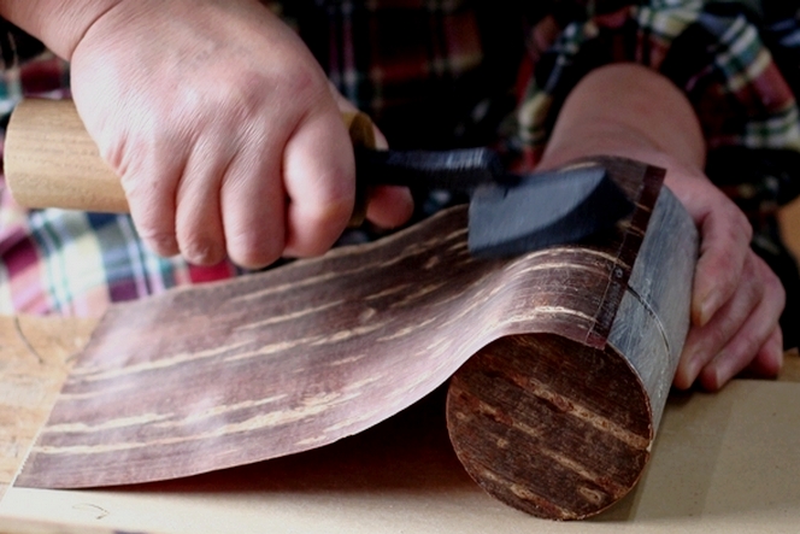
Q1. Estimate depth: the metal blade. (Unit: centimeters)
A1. approx. 55.5 centimeters

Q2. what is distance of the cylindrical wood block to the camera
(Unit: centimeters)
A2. approx. 52.9 centimeters

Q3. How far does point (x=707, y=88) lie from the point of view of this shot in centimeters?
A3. approx. 74.3 centimeters

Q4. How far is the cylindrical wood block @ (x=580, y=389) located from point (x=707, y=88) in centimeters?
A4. approx. 26.8 centimeters

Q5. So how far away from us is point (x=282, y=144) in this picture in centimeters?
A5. approx. 57.7 centimeters

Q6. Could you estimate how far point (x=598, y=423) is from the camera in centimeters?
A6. approx. 53.2 centimeters

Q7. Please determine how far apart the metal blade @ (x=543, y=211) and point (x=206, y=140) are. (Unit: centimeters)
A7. approx. 13.4 centimeters

